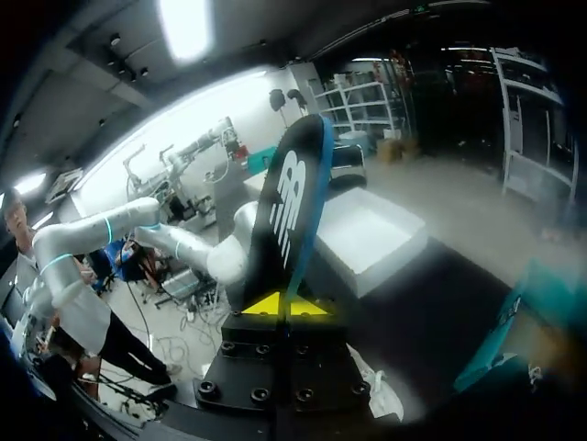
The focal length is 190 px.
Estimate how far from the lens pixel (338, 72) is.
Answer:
3.65 m.
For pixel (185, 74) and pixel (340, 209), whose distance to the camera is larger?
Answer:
Pixel (185, 74).
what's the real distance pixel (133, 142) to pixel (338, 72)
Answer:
5.21 m.
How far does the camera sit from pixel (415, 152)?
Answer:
2.70 m.
